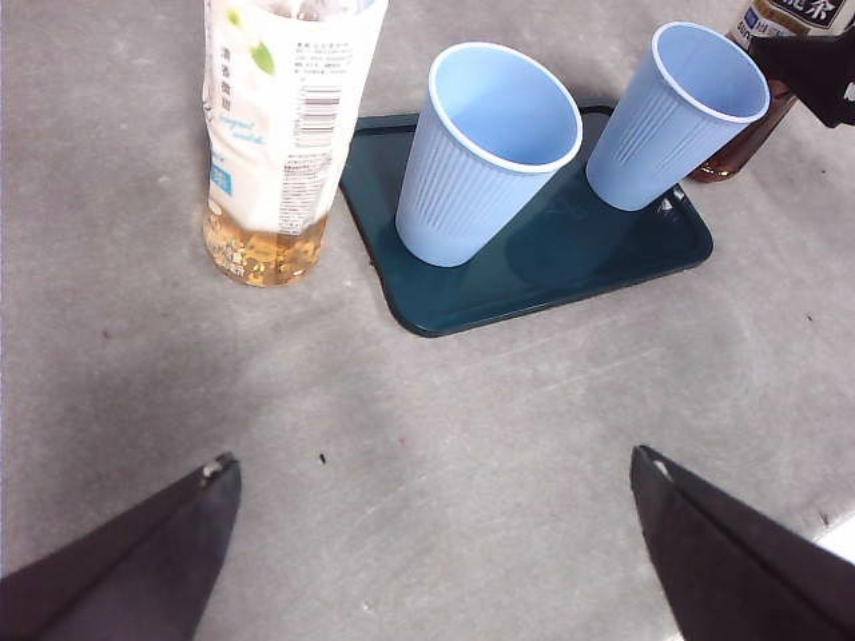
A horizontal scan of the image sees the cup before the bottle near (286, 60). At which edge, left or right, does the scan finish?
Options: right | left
left
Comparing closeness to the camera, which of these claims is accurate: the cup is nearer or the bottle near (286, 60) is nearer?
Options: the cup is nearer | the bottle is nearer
the bottle is nearer
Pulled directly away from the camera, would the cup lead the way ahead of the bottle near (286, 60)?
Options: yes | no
yes
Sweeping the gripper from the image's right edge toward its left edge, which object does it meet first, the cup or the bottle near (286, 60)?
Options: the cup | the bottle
the cup
